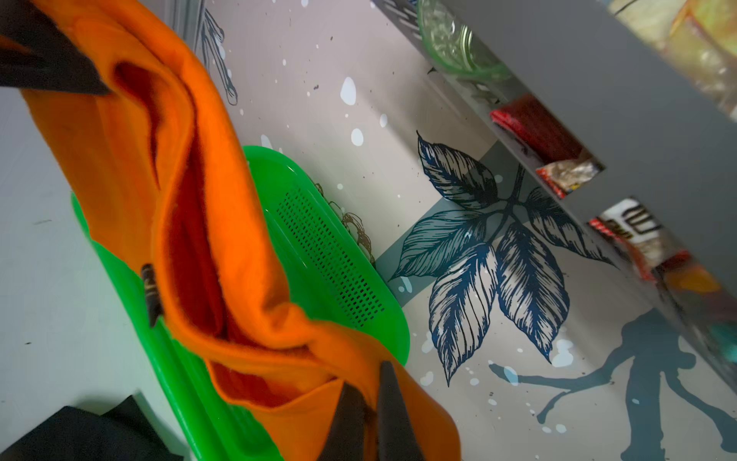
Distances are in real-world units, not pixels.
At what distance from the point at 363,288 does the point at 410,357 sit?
0.533 feet

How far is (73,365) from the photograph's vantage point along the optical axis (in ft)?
0.796

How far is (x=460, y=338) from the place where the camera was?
414 millimetres

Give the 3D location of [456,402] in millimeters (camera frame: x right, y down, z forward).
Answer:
(154, 281, 448)

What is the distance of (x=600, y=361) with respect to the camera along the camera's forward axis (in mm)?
321

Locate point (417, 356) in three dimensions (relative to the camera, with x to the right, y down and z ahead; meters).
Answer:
(0.087, 0.211, 0.458)

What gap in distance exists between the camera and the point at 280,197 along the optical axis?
43.7 centimetres

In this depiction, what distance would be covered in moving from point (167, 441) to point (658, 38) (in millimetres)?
452

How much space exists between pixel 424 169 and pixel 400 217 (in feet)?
0.260

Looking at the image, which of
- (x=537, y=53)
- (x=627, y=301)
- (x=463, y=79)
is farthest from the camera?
(x=627, y=301)

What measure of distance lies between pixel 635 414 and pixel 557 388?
0.255ft

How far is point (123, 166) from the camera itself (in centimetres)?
13.0

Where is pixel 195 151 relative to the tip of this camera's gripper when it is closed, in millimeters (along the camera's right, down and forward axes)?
(-68, -79, 6)

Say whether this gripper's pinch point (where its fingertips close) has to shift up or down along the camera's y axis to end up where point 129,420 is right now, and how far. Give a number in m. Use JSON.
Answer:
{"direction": "down", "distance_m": 0.114}

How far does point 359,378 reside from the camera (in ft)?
0.267

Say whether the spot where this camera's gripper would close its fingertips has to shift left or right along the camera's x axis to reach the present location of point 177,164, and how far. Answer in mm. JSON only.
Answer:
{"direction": "left", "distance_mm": 73}

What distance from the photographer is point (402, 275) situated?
0.432 metres

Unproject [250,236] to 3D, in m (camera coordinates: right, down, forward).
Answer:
(-0.044, 0.003, 0.096)

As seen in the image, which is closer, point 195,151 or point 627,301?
point 195,151

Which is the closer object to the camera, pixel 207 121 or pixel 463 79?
pixel 207 121

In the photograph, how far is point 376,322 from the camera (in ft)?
1.312

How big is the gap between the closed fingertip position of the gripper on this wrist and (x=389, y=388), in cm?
1.8

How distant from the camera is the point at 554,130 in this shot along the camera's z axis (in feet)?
0.455

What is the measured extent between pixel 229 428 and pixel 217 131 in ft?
0.716

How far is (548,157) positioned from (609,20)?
59mm

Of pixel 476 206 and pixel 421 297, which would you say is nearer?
pixel 476 206

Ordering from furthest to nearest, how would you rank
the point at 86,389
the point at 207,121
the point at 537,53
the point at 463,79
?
1. the point at 86,389
2. the point at 463,79
3. the point at 537,53
4. the point at 207,121
